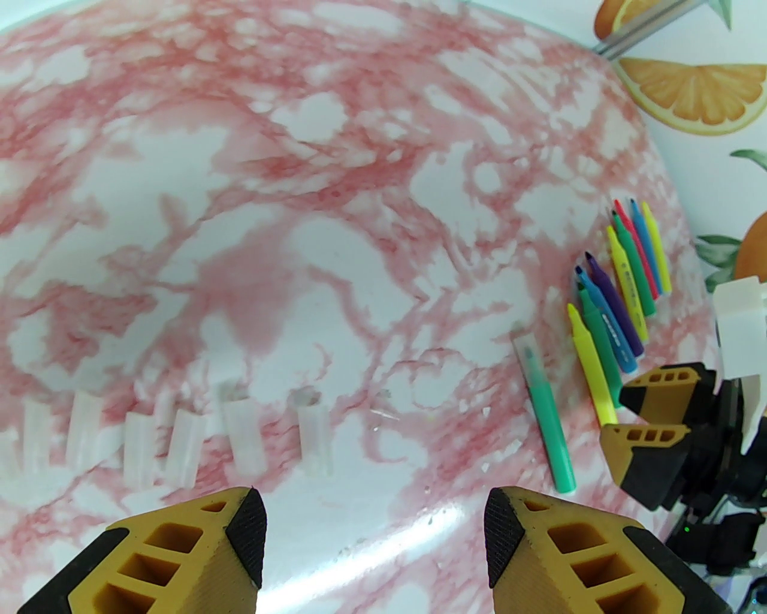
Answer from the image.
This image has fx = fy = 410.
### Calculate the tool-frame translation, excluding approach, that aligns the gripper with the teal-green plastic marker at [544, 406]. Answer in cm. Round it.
To line the gripper up with the teal-green plastic marker at [544, 406] in its own frame, it should move 13 cm right and 9 cm down.

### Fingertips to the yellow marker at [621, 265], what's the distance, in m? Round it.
Distance from the claw tips to the yellow marker at [621, 265] is estimated at 0.36 m.

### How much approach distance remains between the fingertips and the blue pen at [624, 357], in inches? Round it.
For the fingertips to be even with the blue pen at [624, 357], the arm must advance 7 in.

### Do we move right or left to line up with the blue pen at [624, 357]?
The blue pen at [624, 357] is positioned to the gripper's right.

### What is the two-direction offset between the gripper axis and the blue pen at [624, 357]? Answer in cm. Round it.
The alignment correction needed for the blue pen at [624, 357] in the tool frame is 24 cm right and 10 cm down.

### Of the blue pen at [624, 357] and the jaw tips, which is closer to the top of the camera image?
The blue pen at [624, 357] is nearer the top of the camera image than the jaw tips.

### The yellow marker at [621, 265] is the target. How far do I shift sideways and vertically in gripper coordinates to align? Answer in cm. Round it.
The sideways and vertical offset from the gripper's axis to the yellow marker at [621, 265] is 26 cm right and 3 cm down.

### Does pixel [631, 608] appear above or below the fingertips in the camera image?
In the camera image, pixel [631, 608] is below the fingertips.

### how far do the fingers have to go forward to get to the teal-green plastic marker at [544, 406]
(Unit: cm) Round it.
Counting only the direction the gripper points, the teal-green plastic marker at [544, 406] is ahead of the jaw tips by 13 cm.

